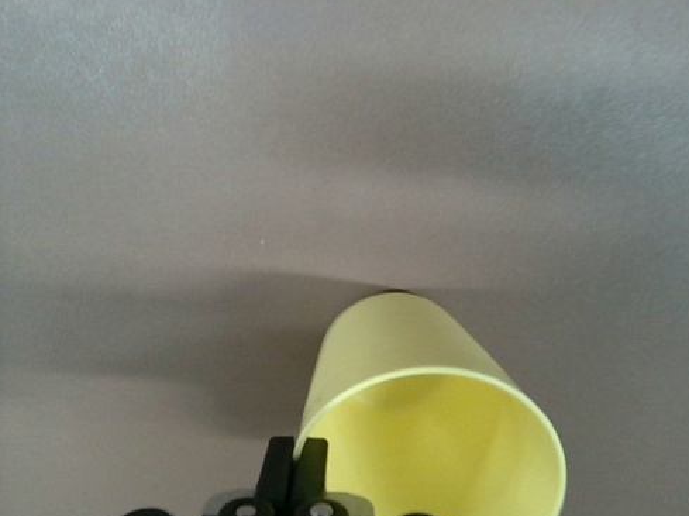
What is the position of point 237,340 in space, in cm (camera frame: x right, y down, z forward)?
(-4.3, 3.3, 21.5)

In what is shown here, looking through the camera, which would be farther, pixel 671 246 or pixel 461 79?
pixel 671 246

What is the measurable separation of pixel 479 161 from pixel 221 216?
0.10 metres

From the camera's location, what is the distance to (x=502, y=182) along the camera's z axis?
201mm

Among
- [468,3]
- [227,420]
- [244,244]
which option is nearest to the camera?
[468,3]

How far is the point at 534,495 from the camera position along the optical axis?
0.15 m

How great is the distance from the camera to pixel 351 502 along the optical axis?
13.3cm

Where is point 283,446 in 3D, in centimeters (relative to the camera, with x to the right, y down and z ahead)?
(-1.7, 5.3, 15.1)

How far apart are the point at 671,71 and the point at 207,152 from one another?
0.16 meters

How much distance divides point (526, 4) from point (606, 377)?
0.15 m

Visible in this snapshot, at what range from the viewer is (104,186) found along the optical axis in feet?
0.64

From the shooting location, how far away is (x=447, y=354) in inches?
5.61

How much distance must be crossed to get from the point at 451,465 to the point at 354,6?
158 millimetres

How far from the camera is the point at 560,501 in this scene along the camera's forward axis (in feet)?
0.46

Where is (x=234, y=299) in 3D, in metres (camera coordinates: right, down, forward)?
(-0.042, 0.016, 0.210)

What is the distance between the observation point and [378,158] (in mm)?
196

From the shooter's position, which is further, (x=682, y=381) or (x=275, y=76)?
(x=682, y=381)

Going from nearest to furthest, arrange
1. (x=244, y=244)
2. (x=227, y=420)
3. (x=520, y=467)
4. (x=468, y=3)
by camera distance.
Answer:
(x=520, y=467)
(x=468, y=3)
(x=244, y=244)
(x=227, y=420)

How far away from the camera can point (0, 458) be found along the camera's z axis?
0.744ft

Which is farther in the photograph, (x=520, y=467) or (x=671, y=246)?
(x=671, y=246)

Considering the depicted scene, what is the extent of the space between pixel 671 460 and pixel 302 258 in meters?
0.19

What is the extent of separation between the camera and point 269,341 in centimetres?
21.5

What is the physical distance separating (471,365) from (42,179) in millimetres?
161
